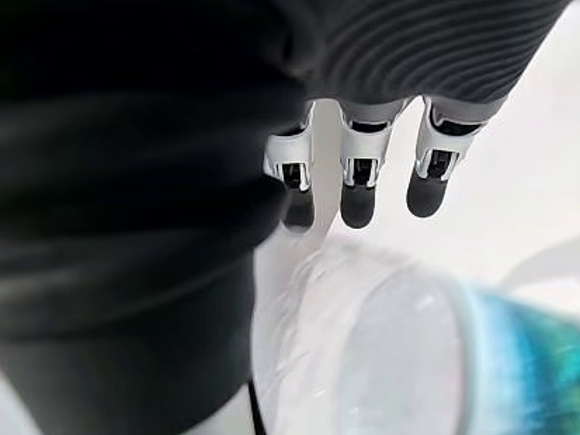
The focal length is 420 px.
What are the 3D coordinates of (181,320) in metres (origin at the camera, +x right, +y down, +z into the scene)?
(-0.015, 0.014, 0.058)

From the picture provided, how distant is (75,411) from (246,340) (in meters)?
0.03

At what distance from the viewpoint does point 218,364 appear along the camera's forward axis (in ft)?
0.21

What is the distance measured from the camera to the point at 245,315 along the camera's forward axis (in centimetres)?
6.7

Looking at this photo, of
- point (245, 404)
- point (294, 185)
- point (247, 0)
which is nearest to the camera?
point (247, 0)

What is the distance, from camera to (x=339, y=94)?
3.34 inches

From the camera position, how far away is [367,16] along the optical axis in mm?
61

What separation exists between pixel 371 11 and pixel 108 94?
37 mm

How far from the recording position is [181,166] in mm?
50

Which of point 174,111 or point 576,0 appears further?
point 576,0

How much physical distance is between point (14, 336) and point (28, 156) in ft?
0.08

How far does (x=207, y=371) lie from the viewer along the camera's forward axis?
0.209 feet

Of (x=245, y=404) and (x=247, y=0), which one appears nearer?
(x=247, y=0)

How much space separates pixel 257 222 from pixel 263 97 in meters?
0.02

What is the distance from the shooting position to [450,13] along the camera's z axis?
61mm

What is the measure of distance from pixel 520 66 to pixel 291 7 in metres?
0.05

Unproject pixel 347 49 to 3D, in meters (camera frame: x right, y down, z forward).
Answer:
(0.009, -0.027, 0.069)

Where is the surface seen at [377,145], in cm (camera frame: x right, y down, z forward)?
(2.8, -2.3, 13.6)

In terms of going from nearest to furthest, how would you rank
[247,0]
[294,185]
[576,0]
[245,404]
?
1. [247,0]
2. [245,404]
3. [294,185]
4. [576,0]

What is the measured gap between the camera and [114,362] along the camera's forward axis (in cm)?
5.8

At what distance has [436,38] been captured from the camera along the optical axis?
67mm

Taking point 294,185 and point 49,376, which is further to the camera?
point 294,185

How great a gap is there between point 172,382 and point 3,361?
0.070 ft
